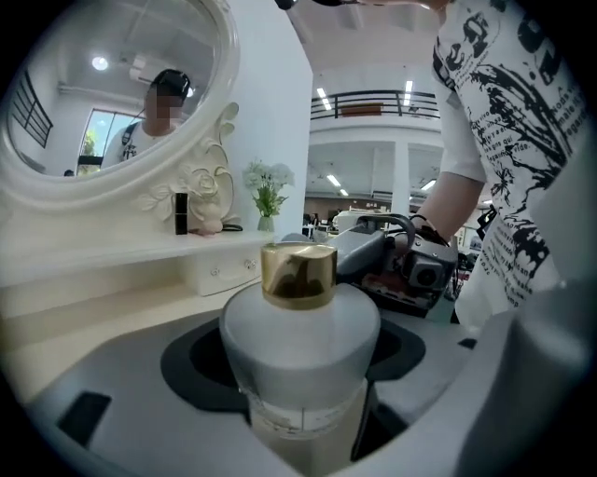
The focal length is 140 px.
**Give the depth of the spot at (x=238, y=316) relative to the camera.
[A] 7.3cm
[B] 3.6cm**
A

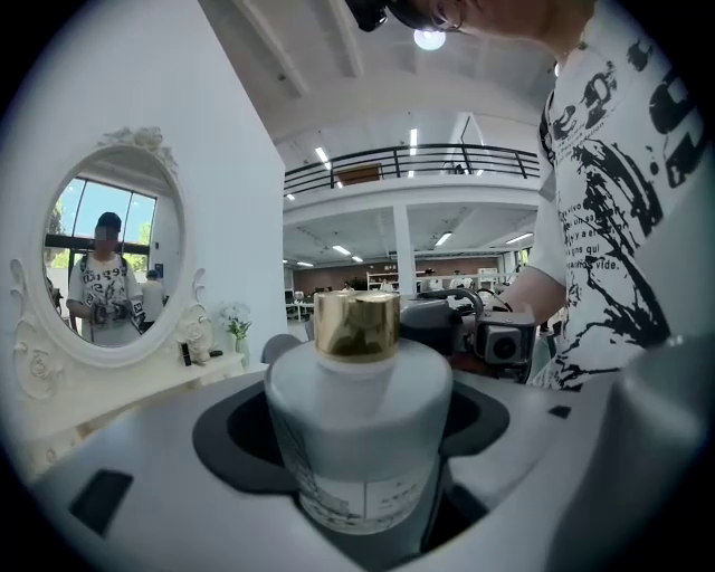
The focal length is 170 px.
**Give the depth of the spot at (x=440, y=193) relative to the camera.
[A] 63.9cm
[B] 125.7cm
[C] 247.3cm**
C

